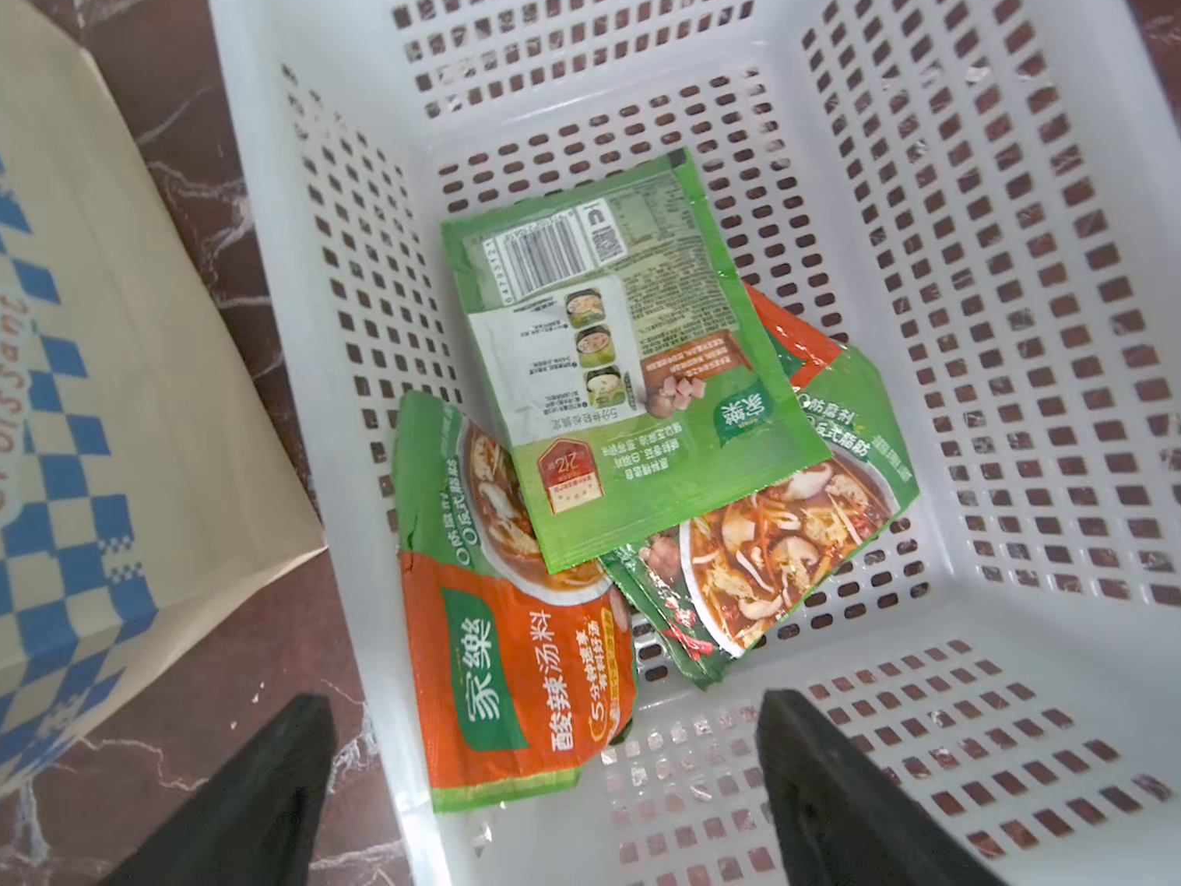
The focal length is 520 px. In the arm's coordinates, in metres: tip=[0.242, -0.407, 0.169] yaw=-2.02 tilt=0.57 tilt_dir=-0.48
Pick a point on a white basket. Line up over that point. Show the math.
White basket: at (915, 112)
Going straight down, the gripper lands at: (539, 585)
Offset right in the image ≈ 0.155 m
Offset up in the image ≈ 0.177 m
Image right, in the arm's axes = (cos(yaw), sin(yaw)) = (cos(-2.02), sin(-2.02)) = (-0.434, -0.901)
Image up, in the arm's axes = (-sin(yaw), cos(yaw)) = (0.901, -0.434)
Move = offset right · image right + offset up · image up = 0.155 · (-0.434, -0.901) + 0.177 · (0.901, -0.434) = (0.092, -0.216) m
Goal = tip + move = (0.242, -0.407) + (0.092, -0.216) = (0.334, -0.623) m
Length of the move = √(0.092² + (-0.216)²) = 0.235 m
Lined up before the move (within 0.02 m)? 0.235 ≥ 0.02, so no
